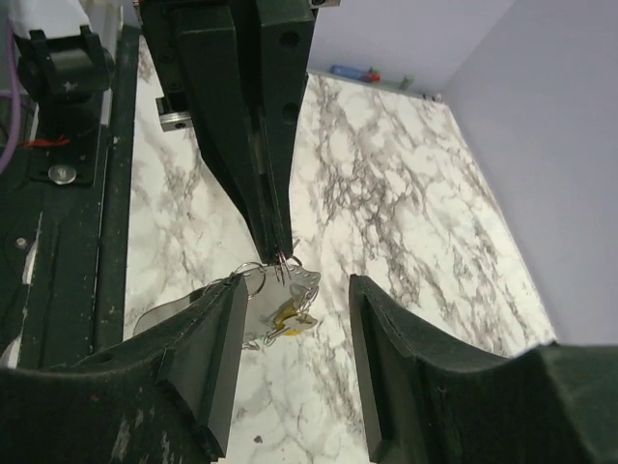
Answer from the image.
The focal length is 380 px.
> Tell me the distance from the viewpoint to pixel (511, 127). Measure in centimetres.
79.1 centimetres.
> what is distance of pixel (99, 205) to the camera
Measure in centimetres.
47.9 centimetres.
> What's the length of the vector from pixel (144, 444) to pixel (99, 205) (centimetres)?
48.5 centimetres.
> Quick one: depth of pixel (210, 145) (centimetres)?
20.4 centimetres.
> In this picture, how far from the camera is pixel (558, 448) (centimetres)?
2.9 centimetres.
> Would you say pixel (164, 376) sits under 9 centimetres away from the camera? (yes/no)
Yes.
